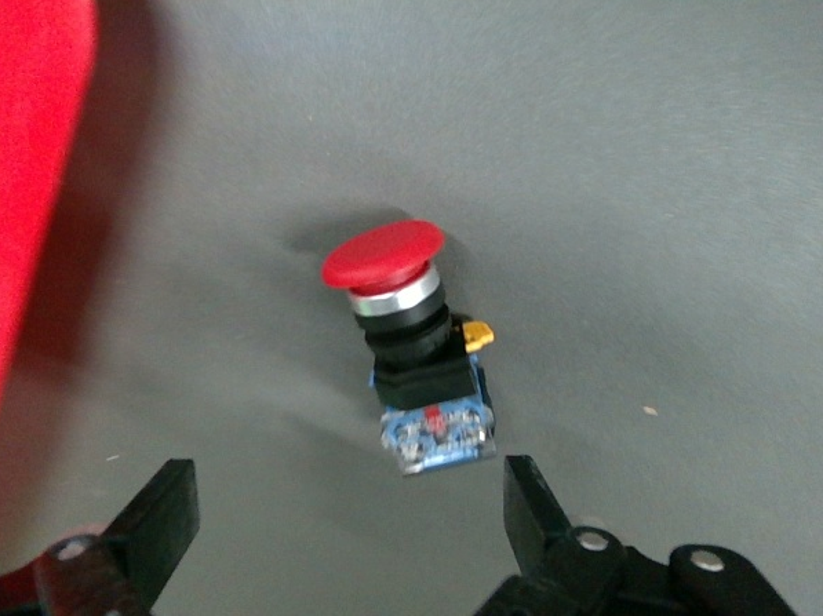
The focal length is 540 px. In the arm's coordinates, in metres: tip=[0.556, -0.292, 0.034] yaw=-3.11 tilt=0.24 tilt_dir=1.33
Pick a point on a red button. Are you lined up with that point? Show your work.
Red button: at (389, 257)
Spot straight below the gripper: (367, 414)
Error right in the picture ≈ 0.011 m
Error up in the picture ≈ 0.072 m
Picture right, in the arm's axes = (cos(yaw), sin(yaw)) = (cos(-3.11), sin(-3.11)) = (-1.000, -0.032)
Picture up, in the arm's axes = (-sin(yaw), cos(yaw)) = (0.032, -1.000)
Move = error right × picture right + error up × picture up = 0.011 × (-1.000, -0.032) + 0.072 × (0.032, -1.000) = (-0.009, -0.072) m
Target = tip + move = (0.556, -0.292) + (-0.009, -0.072) = (0.547, -0.364) m
Distance to move = √((-0.009)² + (-0.072)²) = 0.073 m
Lined up (within 0.02 m)? 0.073 ≥ 0.02, so no
